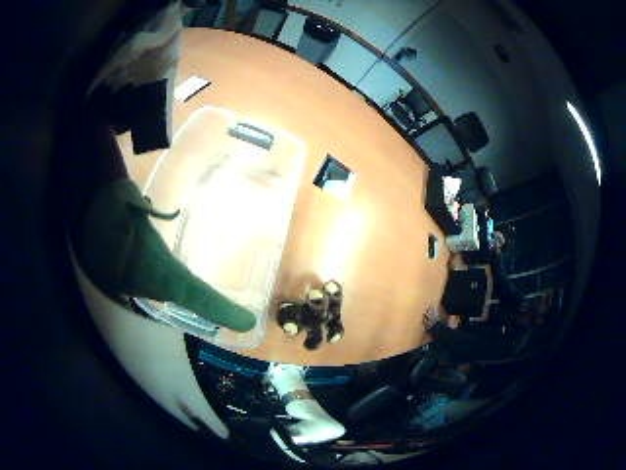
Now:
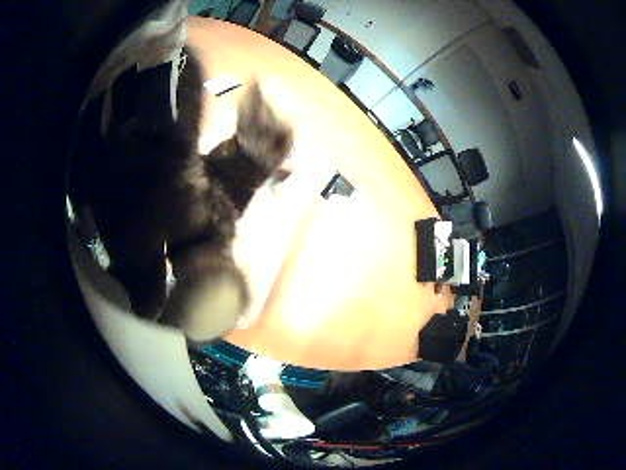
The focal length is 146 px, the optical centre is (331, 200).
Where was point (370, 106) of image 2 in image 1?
[355, 83]
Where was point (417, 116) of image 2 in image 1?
[405, 86]
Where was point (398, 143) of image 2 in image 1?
[389, 117]
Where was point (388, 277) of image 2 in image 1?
[398, 258]
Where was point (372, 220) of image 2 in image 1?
[374, 201]
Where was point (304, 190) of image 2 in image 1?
[294, 182]
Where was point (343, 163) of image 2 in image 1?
[333, 146]
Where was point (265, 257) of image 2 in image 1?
[264, 261]
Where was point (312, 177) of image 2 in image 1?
[301, 166]
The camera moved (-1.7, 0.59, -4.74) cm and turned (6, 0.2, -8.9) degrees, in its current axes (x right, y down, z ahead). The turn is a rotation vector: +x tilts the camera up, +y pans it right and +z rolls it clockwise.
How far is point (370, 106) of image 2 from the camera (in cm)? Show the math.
Match in image 1: (355, 83)
Lens distortion: too large to triangulate
Depth ≈ 235.5 cm
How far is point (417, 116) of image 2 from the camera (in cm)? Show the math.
Match in image 1: (405, 86)
Lens distortion: too large to triangulate
Depth ≈ 201.0 cm
